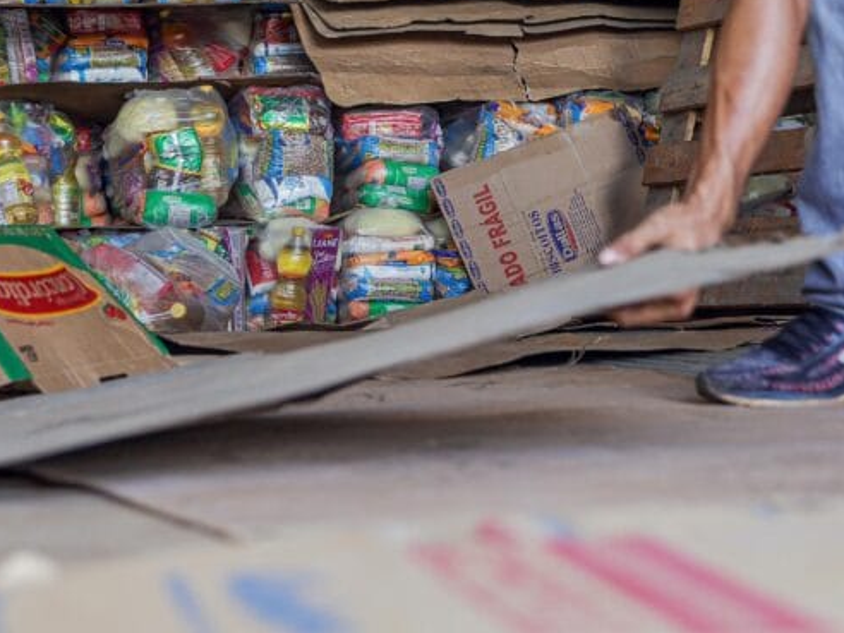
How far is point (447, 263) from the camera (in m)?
4.238
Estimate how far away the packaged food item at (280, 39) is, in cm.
439.1
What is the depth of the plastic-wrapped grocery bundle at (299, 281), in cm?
422.7
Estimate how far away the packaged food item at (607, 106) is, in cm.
434.4
